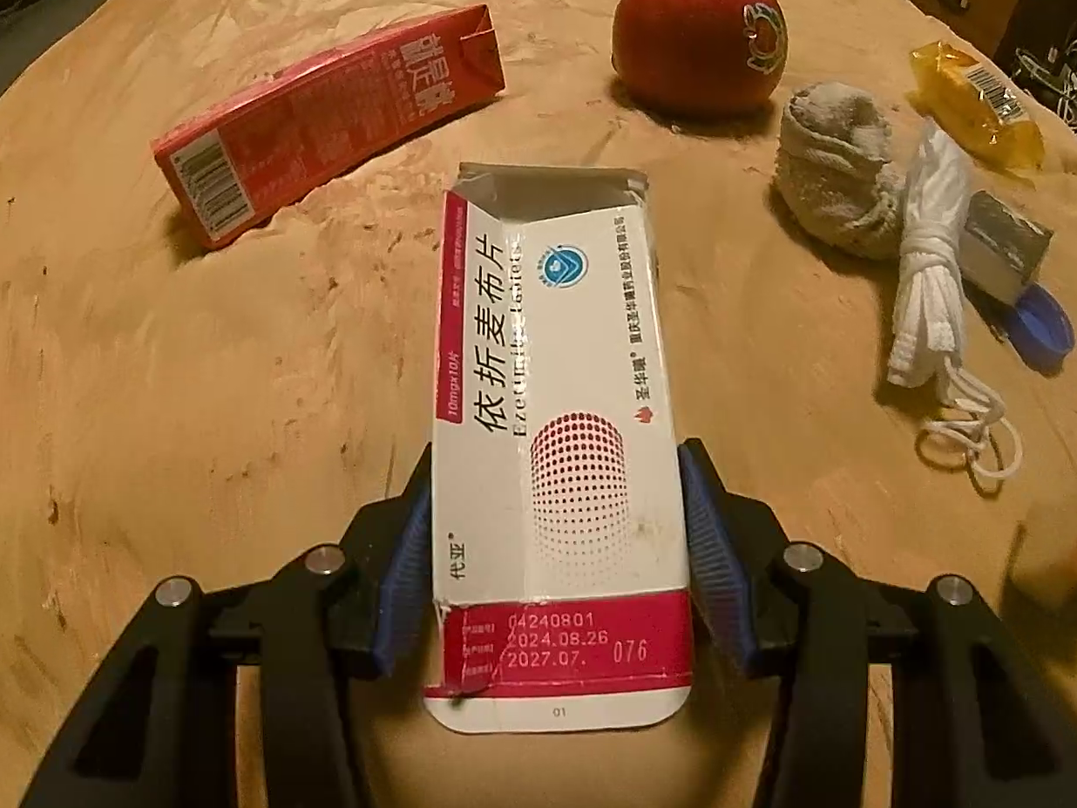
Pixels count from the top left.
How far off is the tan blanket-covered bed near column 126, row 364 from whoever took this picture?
118 millimeters

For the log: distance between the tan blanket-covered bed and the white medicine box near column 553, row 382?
127 millimeters

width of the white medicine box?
51 millimeters

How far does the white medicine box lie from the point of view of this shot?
120 millimeters

